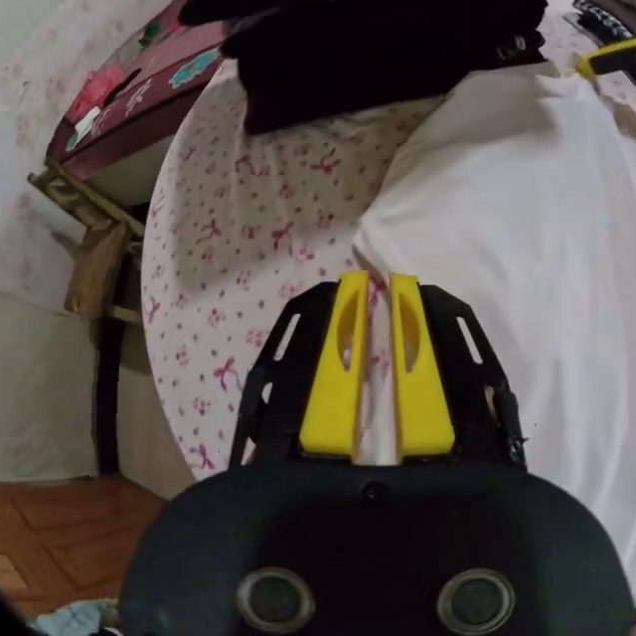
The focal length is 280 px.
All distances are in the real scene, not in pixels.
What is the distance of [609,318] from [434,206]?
171 mm

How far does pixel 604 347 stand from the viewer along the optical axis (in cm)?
13.4

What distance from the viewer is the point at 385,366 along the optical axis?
0.620 ft

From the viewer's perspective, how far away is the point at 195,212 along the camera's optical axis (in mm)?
281

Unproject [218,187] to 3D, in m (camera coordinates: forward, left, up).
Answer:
(0.277, 0.114, 0.136)

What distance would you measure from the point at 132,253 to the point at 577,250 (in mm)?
1579

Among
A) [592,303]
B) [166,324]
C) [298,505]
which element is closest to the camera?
[298,505]

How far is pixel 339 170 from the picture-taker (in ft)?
0.76

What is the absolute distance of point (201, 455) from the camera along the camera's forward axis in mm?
225

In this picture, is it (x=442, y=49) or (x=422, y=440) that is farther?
(x=442, y=49)

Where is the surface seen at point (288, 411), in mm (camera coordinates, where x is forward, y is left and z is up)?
(74, 8, -25)

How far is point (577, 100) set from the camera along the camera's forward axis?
157 mm

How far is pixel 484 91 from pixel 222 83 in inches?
15.44

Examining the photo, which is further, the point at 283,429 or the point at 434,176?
the point at 434,176

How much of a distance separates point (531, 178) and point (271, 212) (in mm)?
237

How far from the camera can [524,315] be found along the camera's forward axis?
0.529 ft

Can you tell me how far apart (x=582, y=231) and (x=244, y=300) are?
0.960ft

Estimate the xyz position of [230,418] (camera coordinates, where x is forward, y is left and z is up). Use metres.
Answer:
(0.221, 0.074, -0.082)

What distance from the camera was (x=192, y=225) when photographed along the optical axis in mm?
277

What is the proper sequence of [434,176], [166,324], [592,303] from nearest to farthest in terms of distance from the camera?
[592,303], [434,176], [166,324]

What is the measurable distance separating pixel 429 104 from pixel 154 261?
34.2 centimetres

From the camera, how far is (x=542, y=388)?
0.15 m
